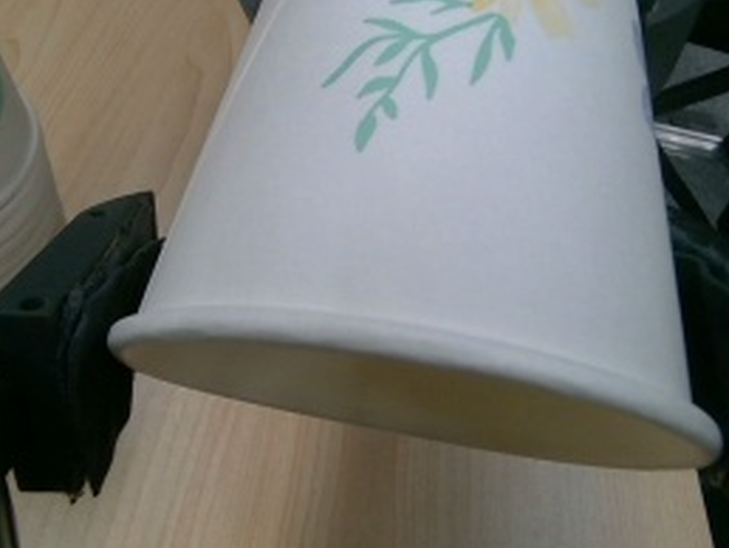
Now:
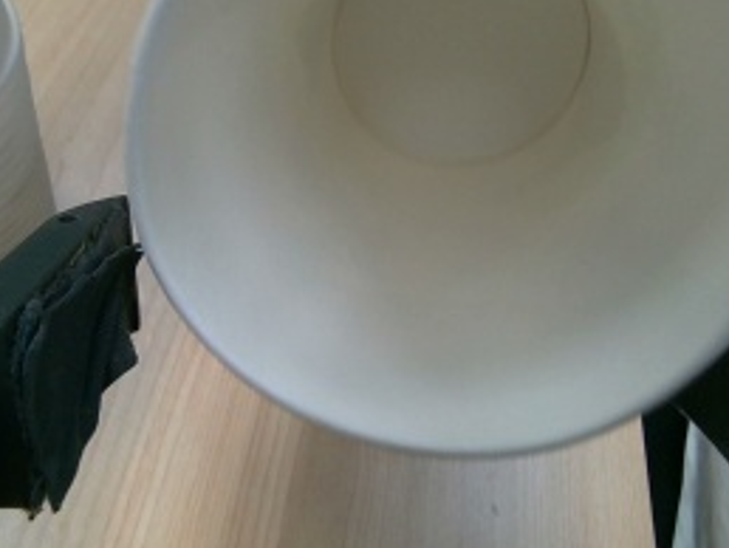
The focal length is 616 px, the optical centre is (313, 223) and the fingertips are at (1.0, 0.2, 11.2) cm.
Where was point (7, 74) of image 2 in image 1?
[27, 168]
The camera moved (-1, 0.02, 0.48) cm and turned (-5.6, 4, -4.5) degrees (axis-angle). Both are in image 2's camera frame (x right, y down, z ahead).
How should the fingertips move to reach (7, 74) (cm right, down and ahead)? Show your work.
Match in image 1: (27, 168)
Lens distortion: small
Corrected for the turn = (27, 168) rotated by (5.6, -4, 4.5) degrees = (-24, 78)
Shift in x = -24 - 7 = -31 px
Pixels from centre = -24 - 313 = -337 px
Depth = (focal length * move right - pixels from centre * move ahead) / shift = (616 * (-1) - (-337) * 0.48) / (-31) = (-616 - (-161.76)) / (-31) = -454.24 / (-31) = 14.7 cm
Right of the camera = (x - centre x) * depth / focal length = (7 - 313) * 14.7 / 616 = -7.3 cm
Down from the camera = (y - centre y) * depth / focal length = (74 - 223) * 14.7 / 616 = -3.6 cm
From the fingertips = (right, down, depth) - fingertips = (-7.3, -3.6, 14.7) - (1.0, 0.2, 11.2) = (-8.3, -3.8, 3.5) cm
Would the fingertips close on that exact spot? no
